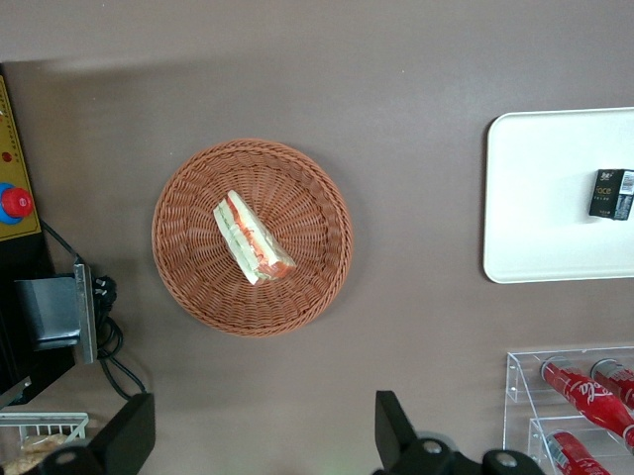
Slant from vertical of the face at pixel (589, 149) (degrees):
90 degrees
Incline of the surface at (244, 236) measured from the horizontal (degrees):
37 degrees
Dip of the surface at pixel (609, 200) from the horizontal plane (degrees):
87 degrees
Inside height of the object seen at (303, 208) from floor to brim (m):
0.047 m
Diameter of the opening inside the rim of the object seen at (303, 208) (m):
0.273 m
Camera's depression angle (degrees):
80 degrees
